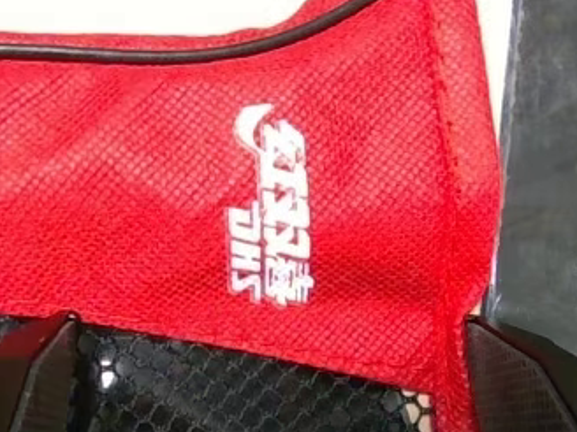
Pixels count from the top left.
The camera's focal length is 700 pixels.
Operator: Depth estimate for pixel 456,28, please. Give it in centimeters.
Robot: About 16.6 cm
Operator: Where along the depth axis is pixel 71,132, counting from the camera (centimeters)?
Robot: About 14.9 cm
Operator: Is pixel 509,27 nearer to the camera than pixel 359,429, or the other way round?
Robot: Pixel 359,429
Operator: What's the z-distance of pixel 261,78 from the camera (centimeters)?
Robot: About 15.7 cm
Operator: Estimate the true distance between pixel 359,429 and pixel 71,132. Give it in centimeters.
Robot: About 8.8 cm
Operator: Tell me how far it is between pixel 456,28 and pixel 509,27. Give it in centimeters.
Robot: About 1.4 cm
Operator: what is distance of pixel 14,76 to the camera
Give it in centimeters.
Robot: About 15.2 cm
